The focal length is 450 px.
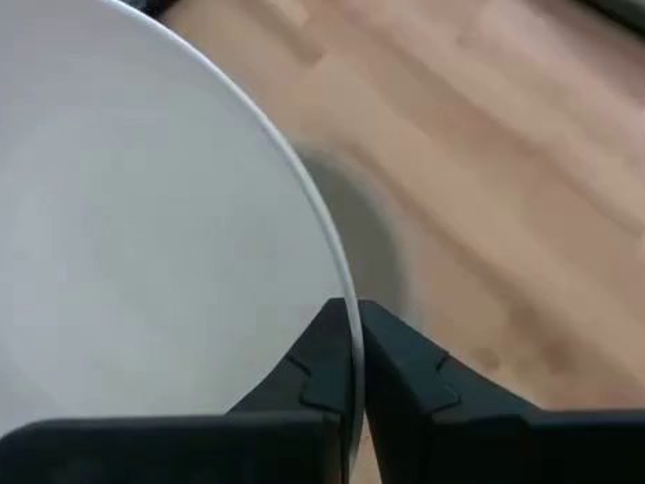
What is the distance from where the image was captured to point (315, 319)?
92 mm

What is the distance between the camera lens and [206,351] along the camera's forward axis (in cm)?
14.1

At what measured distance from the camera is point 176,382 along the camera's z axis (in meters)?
0.145

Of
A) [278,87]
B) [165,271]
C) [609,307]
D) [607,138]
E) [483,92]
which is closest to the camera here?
[165,271]

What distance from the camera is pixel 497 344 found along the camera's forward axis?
1.085 feet

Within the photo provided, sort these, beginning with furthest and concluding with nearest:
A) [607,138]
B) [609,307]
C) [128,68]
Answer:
[607,138], [609,307], [128,68]

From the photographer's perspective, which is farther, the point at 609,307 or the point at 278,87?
the point at 278,87

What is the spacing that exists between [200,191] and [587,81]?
378mm

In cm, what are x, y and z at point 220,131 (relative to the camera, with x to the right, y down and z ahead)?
(-2.7, -2.9, 11.9)

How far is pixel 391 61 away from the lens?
43.0 cm

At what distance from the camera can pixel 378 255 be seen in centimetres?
37.4

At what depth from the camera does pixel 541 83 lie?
38.6 centimetres

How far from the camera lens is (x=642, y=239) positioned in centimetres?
32.9

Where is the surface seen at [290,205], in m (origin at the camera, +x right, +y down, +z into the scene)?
(-0.008, -0.009, 0.117)

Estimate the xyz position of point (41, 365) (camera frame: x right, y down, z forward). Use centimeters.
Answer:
(-9.7, 4.3, 15.3)

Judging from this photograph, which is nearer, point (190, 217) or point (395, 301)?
point (190, 217)

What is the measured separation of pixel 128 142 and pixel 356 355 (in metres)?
0.091

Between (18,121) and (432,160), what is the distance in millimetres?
317

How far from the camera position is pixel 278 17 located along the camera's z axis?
0.482m

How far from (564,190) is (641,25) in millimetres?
160

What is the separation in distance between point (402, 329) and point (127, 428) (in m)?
0.062

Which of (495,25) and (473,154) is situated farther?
(495,25)

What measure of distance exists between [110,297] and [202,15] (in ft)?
1.511
